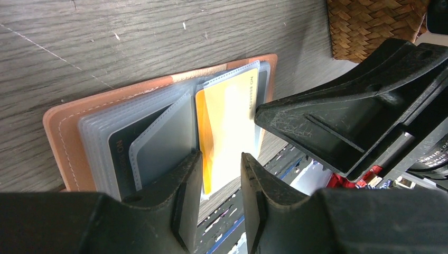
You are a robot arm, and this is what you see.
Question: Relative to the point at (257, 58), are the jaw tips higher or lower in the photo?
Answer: Lower.

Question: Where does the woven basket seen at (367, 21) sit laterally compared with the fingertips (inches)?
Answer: 5 inches to the right.

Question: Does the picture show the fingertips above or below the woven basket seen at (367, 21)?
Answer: Below.

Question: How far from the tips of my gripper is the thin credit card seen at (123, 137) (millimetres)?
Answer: 65 millimetres.

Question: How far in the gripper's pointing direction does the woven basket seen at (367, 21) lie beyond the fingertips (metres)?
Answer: 0.13 metres.

